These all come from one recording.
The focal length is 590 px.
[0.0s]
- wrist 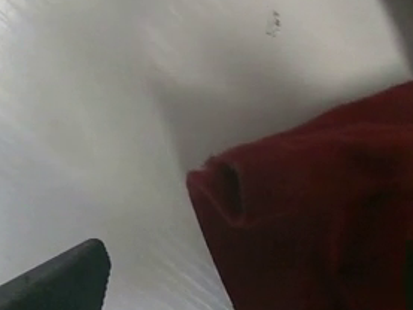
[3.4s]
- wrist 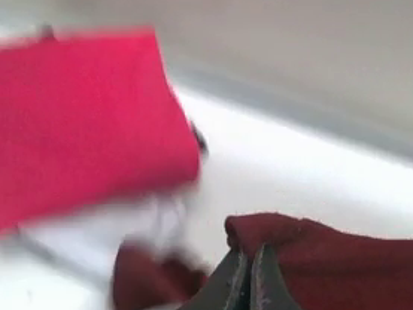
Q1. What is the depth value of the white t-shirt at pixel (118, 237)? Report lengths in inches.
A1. 21.2

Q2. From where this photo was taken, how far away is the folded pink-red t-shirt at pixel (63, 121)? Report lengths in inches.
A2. 20.6

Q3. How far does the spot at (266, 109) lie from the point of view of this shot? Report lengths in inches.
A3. 28.7

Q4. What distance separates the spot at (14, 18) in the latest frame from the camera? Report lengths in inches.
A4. 26.7

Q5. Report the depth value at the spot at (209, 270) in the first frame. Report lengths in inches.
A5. 7.5

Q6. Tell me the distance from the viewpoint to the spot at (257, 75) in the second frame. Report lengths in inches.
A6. 28.0

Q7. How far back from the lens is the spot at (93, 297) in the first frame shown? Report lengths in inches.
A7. 5.5

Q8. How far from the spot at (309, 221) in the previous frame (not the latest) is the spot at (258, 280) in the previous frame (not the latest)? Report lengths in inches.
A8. 1.0

